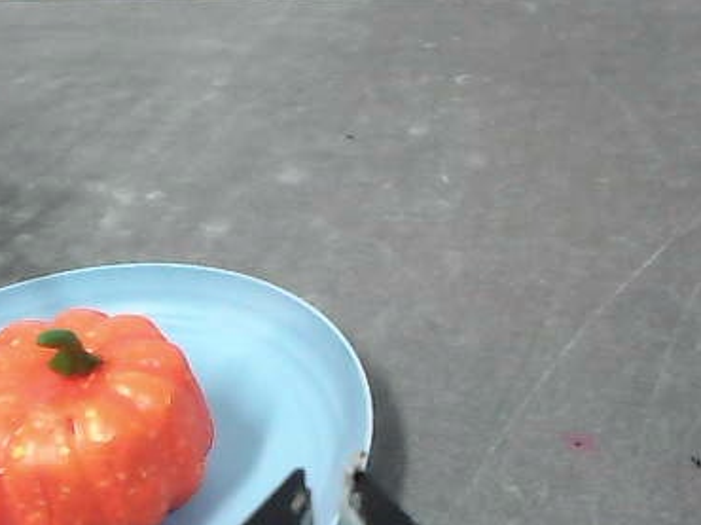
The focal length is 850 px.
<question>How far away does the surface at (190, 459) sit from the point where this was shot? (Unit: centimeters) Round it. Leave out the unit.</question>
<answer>26</answer>
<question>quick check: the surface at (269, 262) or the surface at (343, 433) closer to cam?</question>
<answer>surface at (343, 433)</answer>
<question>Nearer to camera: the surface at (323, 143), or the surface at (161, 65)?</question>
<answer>surface at (323, 143)</answer>
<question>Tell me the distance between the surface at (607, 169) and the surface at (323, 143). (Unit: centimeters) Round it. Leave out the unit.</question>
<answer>16</answer>
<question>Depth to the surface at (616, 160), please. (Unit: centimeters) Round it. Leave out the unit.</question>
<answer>46</answer>
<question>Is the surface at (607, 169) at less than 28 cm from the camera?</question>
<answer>nope</answer>
